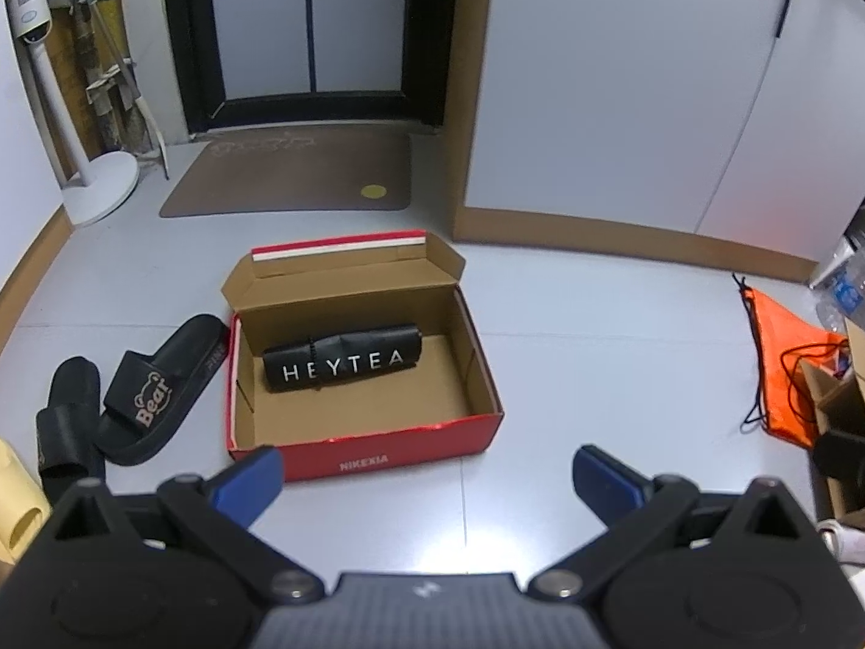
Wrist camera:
In camera terms, the target is the red shoebox at pixel (x=394, y=450): what left/right, up/down and forward/back move should the rolled black HEYTEA bag at pixel (x=343, y=365) make to get there? (Unit: mm) No need to be exact. Positive means left and up and forward.
Answer:
[-70, -88, -87]
Compared with 40 millimeters, is the rolled black HEYTEA bag at pixel (x=343, y=365) wider? Reply YES or NO.
Answer:
YES
